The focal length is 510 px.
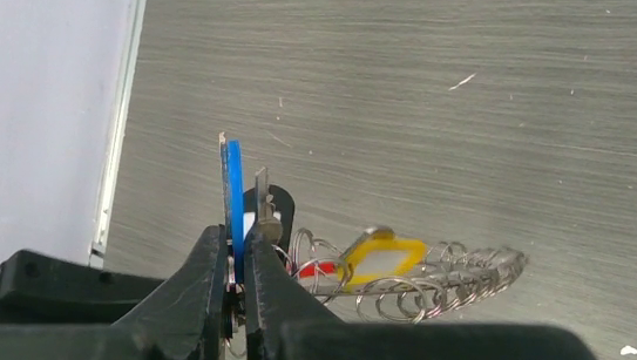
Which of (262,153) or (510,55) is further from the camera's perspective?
(262,153)

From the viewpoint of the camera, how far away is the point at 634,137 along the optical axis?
0.41 m

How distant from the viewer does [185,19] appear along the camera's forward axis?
24.41 inches

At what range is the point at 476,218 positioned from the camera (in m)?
0.45

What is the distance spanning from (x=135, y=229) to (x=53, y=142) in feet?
0.57

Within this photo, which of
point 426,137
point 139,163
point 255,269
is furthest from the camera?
point 139,163

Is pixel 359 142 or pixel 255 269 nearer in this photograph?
pixel 255 269

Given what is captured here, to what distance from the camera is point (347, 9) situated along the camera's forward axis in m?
0.52

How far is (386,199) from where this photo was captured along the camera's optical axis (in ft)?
1.62

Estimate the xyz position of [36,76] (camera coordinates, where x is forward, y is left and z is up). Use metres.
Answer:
(0.626, 0.372, 0.137)

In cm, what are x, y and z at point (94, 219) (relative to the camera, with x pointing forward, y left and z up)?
(75.5, 35.1, -6.3)

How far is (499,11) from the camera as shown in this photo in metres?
0.45

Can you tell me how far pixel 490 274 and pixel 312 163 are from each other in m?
0.20

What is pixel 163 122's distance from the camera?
2.076 ft

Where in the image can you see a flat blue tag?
(236, 198)

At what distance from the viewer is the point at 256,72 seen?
0.57m

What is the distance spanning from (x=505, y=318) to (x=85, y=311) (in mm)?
350

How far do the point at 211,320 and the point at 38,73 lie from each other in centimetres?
67.1
